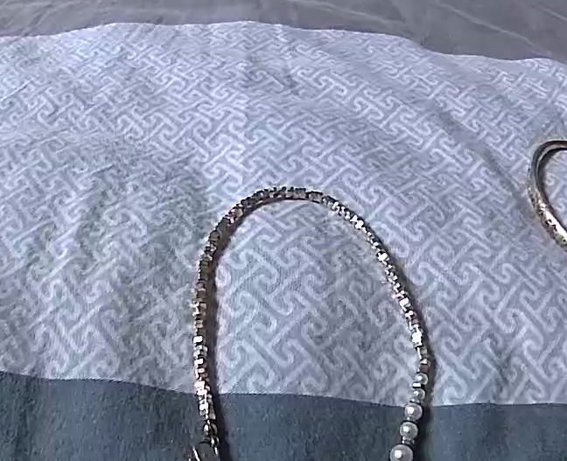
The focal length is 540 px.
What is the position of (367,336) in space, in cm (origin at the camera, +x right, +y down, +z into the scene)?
(1.9, 2.4, 12.0)

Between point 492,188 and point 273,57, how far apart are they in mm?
100

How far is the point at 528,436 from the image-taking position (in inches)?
4.20

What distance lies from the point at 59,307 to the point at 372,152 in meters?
0.104

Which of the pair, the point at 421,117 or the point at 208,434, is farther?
the point at 421,117

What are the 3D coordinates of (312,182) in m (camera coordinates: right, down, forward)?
(0.009, -0.014, 0.156)

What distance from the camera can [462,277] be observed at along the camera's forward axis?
0.137 m

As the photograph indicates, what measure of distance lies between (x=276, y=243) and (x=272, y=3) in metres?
0.173

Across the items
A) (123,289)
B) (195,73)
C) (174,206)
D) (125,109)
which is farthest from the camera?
(195,73)

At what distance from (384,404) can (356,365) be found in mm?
11

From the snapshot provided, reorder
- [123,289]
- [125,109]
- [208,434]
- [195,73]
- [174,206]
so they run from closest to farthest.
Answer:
[208,434], [123,289], [174,206], [125,109], [195,73]

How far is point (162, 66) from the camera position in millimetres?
203

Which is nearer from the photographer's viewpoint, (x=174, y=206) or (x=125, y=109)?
(x=174, y=206)

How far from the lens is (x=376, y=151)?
0.558ft

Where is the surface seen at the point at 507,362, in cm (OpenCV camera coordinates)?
(5.5, 2.9, 12.0)

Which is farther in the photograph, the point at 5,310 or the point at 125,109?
the point at 125,109

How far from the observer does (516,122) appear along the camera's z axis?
7.73 inches

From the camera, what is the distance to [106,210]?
14.1cm

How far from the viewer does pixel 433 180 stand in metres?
0.163

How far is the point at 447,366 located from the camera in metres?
0.117

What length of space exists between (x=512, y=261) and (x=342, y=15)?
167 millimetres

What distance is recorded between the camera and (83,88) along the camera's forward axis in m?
0.189
